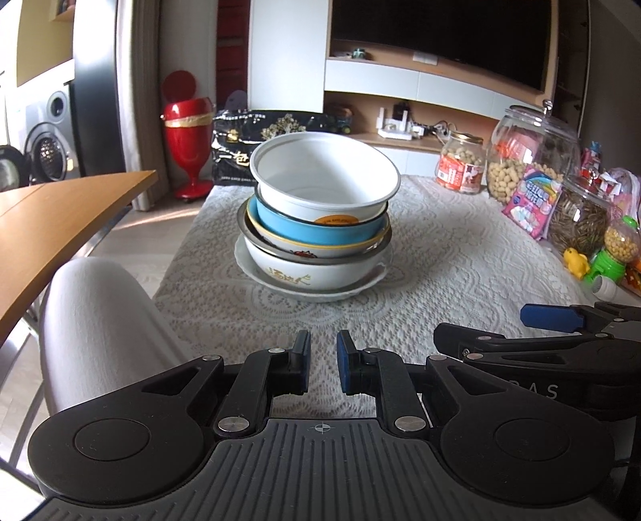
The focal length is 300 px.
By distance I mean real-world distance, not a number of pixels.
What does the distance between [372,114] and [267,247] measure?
202.4 cm

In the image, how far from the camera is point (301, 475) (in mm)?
47

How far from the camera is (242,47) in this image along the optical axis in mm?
1493

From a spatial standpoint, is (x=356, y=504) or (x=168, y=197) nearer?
(x=356, y=504)

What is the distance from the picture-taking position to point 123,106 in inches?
42.33

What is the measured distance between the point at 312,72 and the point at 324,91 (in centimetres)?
21.0

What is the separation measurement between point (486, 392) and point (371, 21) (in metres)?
2.055

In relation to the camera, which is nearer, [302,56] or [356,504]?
[356,504]

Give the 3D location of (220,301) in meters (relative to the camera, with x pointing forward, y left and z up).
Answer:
(0.321, 0.113, -0.042)

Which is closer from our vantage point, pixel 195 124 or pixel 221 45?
pixel 195 124

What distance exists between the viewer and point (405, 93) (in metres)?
1.596

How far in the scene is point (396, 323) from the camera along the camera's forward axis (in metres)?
0.308

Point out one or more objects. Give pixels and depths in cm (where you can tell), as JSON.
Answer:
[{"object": "lace-covered counter", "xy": [460, 257]}, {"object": "blue bowl", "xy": [312, 229], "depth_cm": 26.2}, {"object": "white patterned bowl", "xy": [316, 273], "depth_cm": 27.8}, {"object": "large white bowl", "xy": [324, 176], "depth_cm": 34.7}, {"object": "white plate", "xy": [256, 275]}]

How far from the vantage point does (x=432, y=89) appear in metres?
1.577

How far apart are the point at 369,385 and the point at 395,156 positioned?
6.432 ft

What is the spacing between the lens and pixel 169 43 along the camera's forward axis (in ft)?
3.893

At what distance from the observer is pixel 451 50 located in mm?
1495

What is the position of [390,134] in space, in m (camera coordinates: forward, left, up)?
(1.939, -0.487, 0.916)
